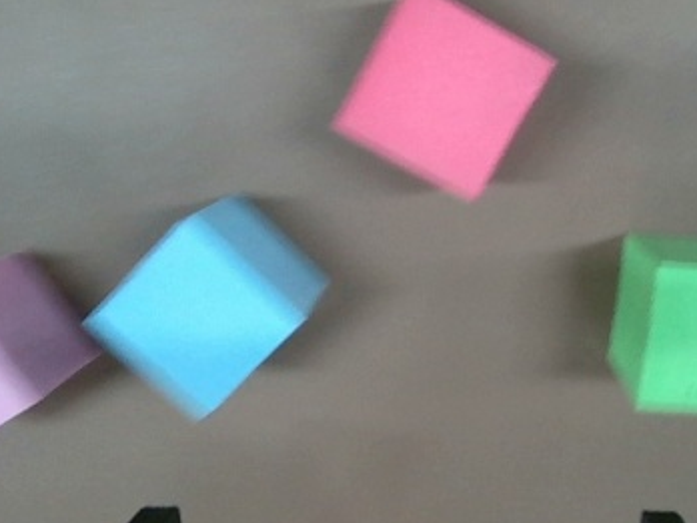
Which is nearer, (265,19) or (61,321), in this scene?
(265,19)

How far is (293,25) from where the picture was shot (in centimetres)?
34.2

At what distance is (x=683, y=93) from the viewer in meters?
0.32

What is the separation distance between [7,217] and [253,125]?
4.91 inches

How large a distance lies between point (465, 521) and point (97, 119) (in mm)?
259

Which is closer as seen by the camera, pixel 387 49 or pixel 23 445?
pixel 387 49

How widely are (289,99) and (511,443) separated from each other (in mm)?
194

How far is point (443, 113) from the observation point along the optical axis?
28.2cm

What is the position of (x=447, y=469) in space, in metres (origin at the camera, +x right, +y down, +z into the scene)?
(0.049, 0.103, 0.381)

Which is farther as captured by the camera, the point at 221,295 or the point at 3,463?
the point at 3,463

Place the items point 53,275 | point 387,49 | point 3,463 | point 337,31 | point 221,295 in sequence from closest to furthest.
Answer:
point 387,49
point 221,295
point 337,31
point 53,275
point 3,463

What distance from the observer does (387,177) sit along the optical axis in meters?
0.35

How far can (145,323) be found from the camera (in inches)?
12.51

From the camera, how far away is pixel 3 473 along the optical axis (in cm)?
41.7

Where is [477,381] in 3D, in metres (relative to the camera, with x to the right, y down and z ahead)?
(0.062, 0.058, 0.368)

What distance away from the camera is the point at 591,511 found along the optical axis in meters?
0.38

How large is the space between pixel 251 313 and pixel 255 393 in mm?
88

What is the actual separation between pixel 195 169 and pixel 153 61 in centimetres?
5.0

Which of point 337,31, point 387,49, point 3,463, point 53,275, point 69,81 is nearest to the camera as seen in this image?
point 387,49

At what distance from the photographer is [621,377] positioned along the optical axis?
0.36 metres

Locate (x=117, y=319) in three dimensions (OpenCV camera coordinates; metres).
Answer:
(-0.089, 0.023, 0.319)

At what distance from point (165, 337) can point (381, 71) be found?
13.4cm

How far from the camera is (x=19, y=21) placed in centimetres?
36.0
